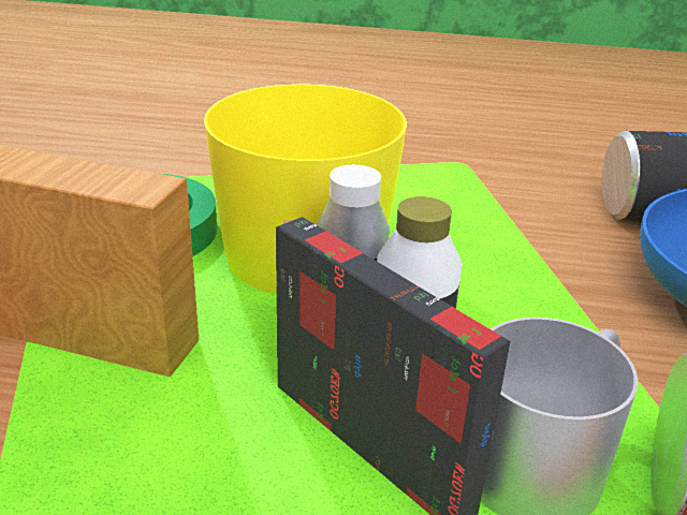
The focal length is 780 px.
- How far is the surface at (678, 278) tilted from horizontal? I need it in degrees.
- Roughly 86°
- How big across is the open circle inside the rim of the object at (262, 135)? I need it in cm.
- Roughly 13.6 cm
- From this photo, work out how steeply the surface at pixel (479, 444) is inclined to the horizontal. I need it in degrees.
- Roughly 90°
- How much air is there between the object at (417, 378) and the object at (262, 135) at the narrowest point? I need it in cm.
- Roughly 7.4 cm
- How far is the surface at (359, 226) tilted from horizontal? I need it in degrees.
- Roughly 67°
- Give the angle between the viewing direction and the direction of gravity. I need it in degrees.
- Roughly 58°
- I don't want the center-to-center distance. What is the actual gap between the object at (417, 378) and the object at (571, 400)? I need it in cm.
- Roughly 0.7 cm
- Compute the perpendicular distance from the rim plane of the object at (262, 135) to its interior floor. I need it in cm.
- Roughly 10.4 cm
